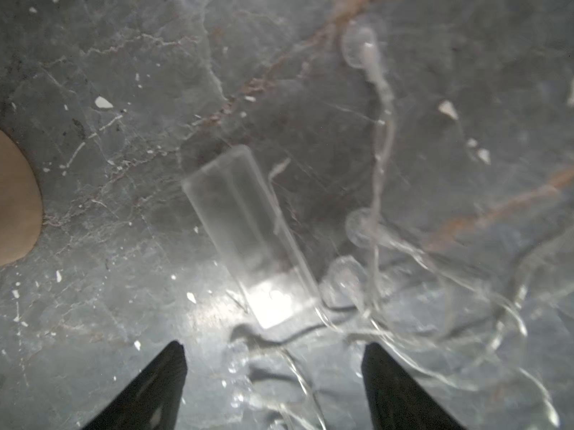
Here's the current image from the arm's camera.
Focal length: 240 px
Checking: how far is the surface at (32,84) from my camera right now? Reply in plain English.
Looks like 117 mm.
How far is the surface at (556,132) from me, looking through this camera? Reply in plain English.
About 104 mm.
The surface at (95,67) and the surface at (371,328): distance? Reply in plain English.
Just about 184 mm.
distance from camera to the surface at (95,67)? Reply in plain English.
I'd estimate 112 mm.
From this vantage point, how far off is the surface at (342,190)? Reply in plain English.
The surface at (342,190) sits about 115 mm away.
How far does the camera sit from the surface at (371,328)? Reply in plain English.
I'd say 129 mm.
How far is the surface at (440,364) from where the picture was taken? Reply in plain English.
About 130 mm from the camera.
